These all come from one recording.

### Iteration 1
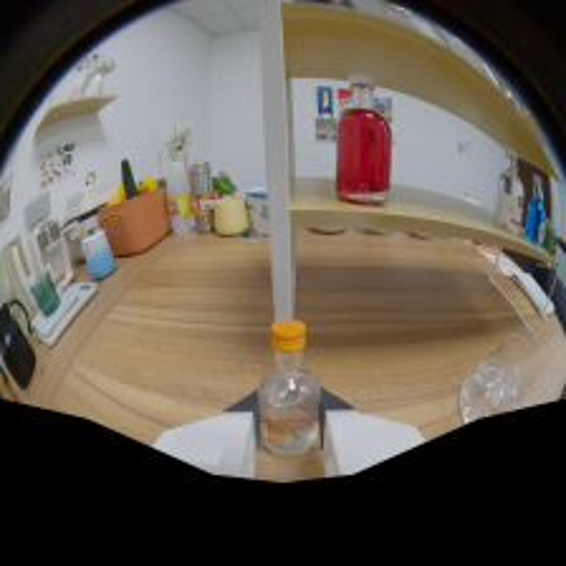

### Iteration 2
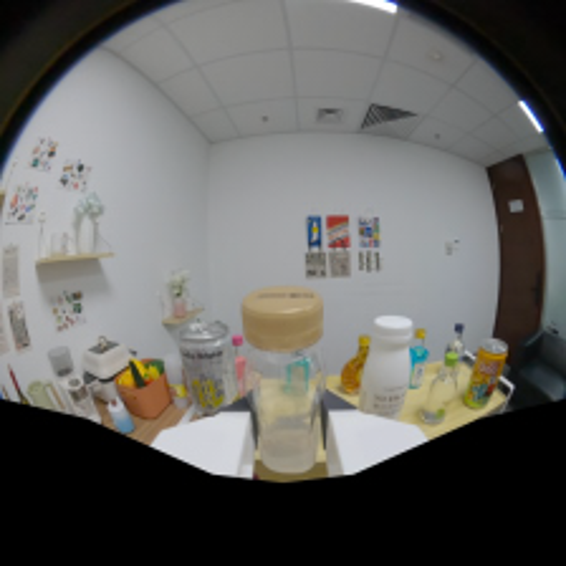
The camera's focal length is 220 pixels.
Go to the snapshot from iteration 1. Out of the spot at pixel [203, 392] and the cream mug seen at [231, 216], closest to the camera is the spot at pixel [203, 392].
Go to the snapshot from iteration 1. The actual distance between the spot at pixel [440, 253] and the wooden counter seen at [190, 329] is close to 0.560m.
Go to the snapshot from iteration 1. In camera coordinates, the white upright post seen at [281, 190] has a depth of 0.110m.
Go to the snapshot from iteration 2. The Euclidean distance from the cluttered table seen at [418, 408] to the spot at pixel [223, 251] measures 2.039m.
